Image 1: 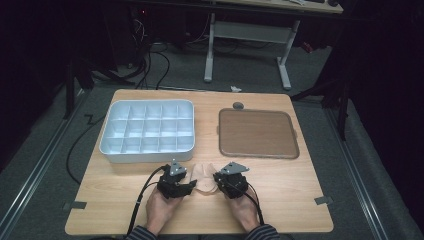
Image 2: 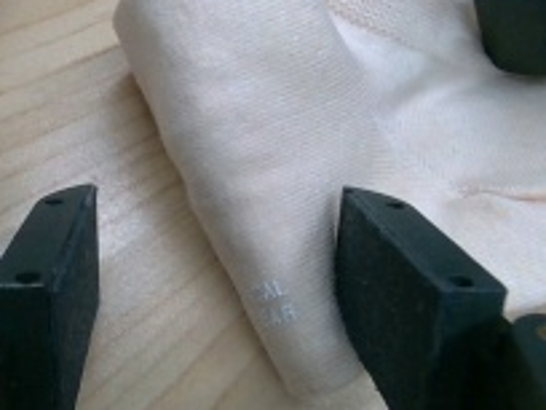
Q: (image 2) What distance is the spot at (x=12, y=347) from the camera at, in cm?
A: ~6.4cm
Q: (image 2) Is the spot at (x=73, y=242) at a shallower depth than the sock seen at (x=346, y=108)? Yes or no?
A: Yes
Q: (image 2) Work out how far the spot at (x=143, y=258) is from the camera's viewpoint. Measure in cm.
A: ~11.1cm
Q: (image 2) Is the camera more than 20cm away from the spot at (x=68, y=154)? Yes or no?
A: No
